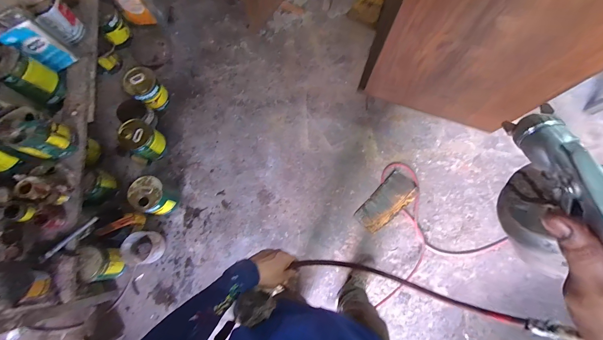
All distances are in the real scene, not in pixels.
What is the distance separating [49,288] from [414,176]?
1.797 metres

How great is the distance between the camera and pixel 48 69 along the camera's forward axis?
1.253 meters

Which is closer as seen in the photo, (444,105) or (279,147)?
(444,105)

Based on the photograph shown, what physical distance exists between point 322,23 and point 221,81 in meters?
0.848

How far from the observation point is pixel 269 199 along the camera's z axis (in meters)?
1.529

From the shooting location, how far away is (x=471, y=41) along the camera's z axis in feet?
1.750

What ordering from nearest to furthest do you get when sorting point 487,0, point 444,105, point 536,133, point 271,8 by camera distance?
point 536,133 → point 487,0 → point 444,105 → point 271,8

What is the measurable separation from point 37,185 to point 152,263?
0.617 meters

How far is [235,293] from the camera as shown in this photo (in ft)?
1.677

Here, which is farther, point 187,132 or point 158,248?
point 187,132

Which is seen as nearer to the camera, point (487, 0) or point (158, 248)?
point (487, 0)

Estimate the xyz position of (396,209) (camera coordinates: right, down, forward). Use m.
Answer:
(0.524, 0.219, 1.480)

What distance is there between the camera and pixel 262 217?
1513mm

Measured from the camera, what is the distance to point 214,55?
1746 millimetres

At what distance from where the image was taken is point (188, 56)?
68.94 inches

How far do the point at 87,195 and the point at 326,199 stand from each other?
1.250 meters

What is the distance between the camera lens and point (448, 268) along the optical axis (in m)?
1.429

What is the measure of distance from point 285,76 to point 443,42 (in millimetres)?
1233

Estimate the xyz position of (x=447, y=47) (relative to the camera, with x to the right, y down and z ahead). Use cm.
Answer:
(30.9, -25.9, 56.8)

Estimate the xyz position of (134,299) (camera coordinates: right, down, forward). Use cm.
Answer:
(-87.7, 68.2, 140.9)

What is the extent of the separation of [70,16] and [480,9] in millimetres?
1830

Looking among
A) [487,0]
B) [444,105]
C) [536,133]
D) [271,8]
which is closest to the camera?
[536,133]

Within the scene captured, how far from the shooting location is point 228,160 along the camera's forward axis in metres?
1.564
